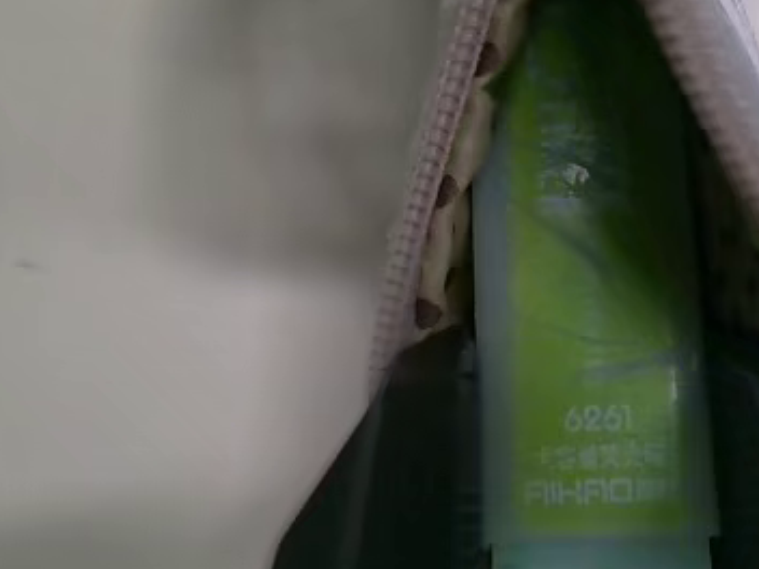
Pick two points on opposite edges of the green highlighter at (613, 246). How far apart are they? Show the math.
Physical size: about 2.3 cm
Edge pixels: (474, 252), (694, 243)
Size in pixels = sqrt((694 - 474)^2 + (252 - 243)^2) = 220 px
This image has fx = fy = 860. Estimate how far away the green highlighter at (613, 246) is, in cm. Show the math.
Depth = focal length * physical size / size in pixels = 860 * 2.3 / 220 = 9.0 cm
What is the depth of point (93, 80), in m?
0.109
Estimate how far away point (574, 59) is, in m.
0.090
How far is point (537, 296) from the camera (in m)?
0.089
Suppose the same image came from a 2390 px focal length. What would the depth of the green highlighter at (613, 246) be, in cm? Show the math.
Depth = focal length * physical size / size in pixels = 2390 * 2.3 / 220 = 25.0 cm
